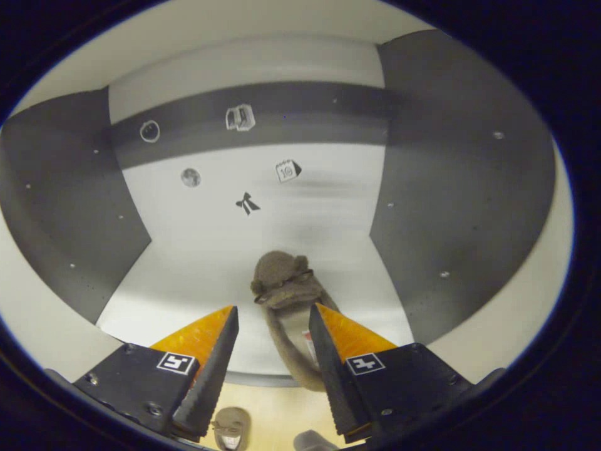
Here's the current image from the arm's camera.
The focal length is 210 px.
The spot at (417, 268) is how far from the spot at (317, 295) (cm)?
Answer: Approximately 13.2 cm
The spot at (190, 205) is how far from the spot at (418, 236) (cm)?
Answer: Approximately 37.7 cm
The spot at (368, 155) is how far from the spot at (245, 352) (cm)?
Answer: Approximately 37.4 cm
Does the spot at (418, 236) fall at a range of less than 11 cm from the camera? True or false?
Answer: False
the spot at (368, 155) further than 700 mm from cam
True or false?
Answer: False
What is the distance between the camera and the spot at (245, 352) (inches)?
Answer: Approximately 7.6 in
